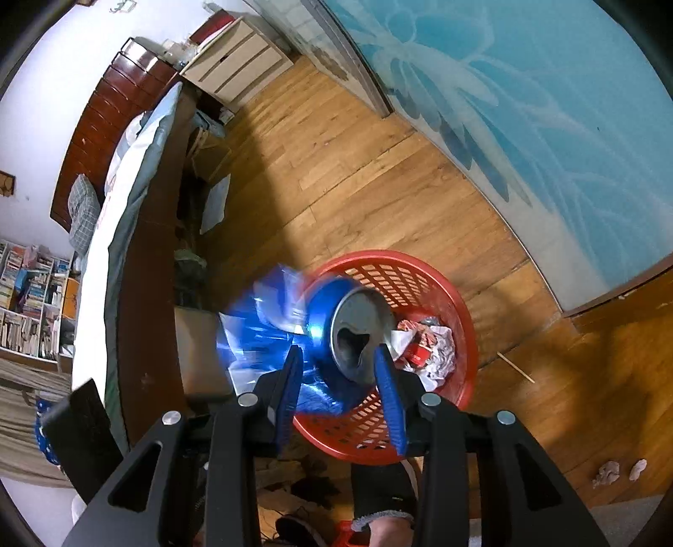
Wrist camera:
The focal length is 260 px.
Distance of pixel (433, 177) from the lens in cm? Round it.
55
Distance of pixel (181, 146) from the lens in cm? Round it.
72
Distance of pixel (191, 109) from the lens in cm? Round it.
89
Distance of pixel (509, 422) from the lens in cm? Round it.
6
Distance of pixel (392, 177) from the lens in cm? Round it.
61
